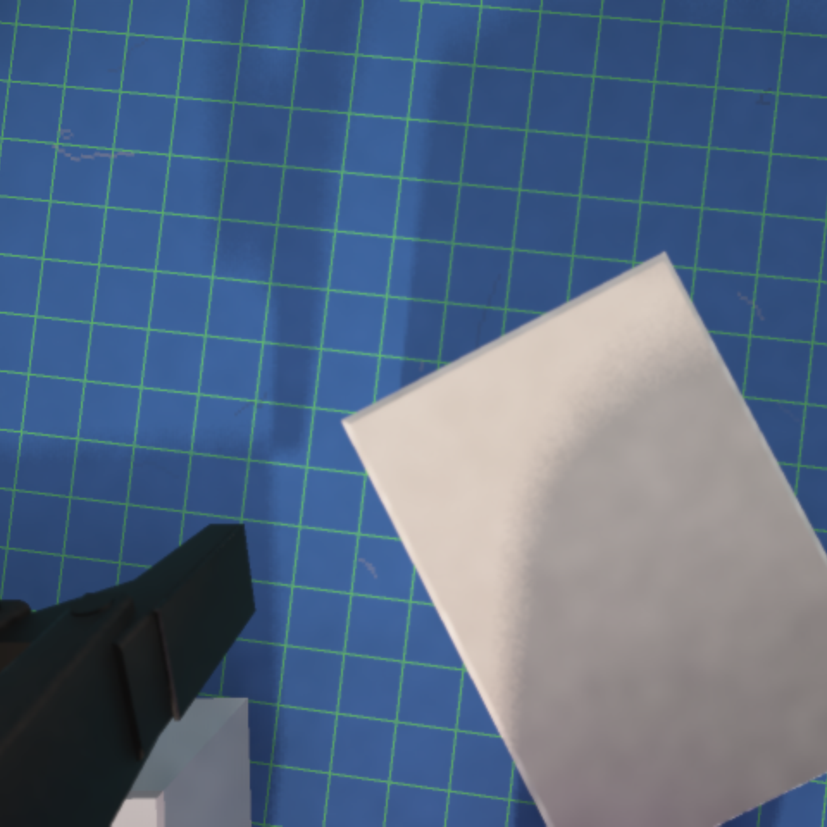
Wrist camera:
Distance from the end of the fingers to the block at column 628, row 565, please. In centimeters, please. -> It measures 2.8 centimeters.
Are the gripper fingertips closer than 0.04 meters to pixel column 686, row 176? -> nope
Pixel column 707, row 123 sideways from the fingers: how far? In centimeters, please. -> Looks like 3.8 centimeters to the right.
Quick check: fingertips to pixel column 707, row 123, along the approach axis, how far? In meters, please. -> Around 0.038 meters to go.
